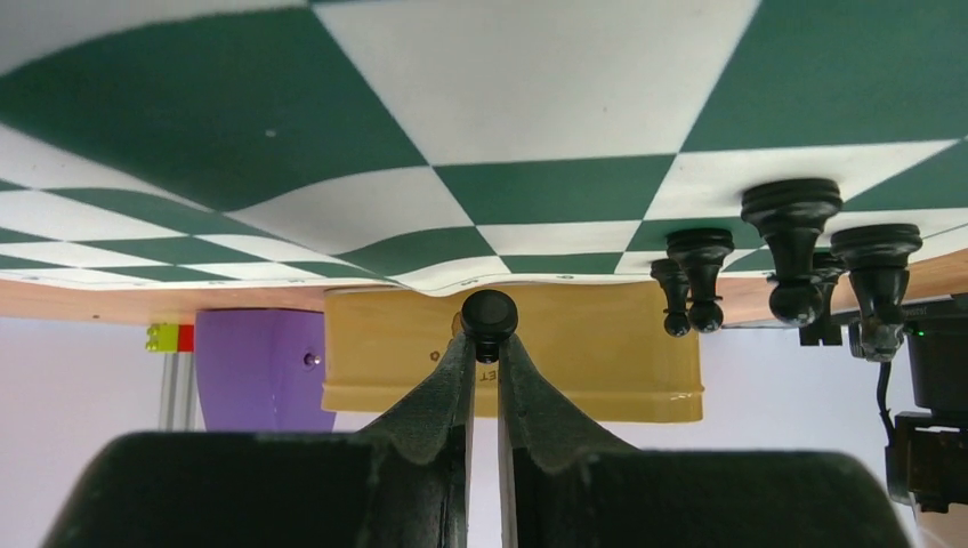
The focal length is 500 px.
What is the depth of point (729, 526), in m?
0.031
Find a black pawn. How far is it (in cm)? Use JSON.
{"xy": [489, 312], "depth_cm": 12.9}
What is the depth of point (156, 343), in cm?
55.2
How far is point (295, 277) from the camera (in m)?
0.198
